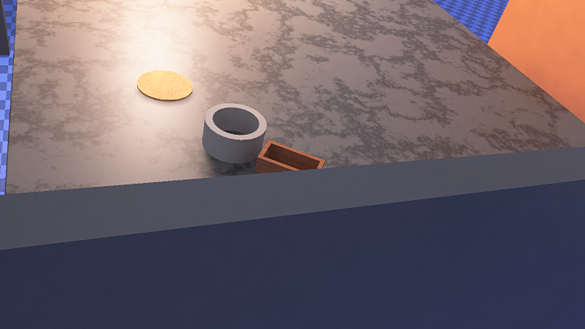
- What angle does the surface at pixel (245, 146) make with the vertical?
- 0 deg
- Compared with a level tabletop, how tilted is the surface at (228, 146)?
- 90 deg
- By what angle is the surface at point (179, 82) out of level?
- 0 deg
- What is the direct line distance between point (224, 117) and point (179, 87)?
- 0.142 metres
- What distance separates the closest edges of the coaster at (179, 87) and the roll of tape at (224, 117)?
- 0.096 metres
